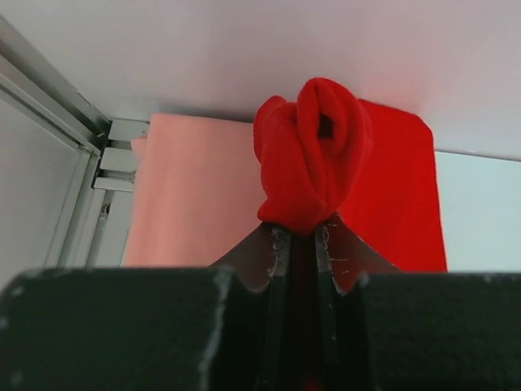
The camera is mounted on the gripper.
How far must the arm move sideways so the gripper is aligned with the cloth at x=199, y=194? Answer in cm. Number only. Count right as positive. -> -8.1
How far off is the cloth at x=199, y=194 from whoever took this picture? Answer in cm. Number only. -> 29.2
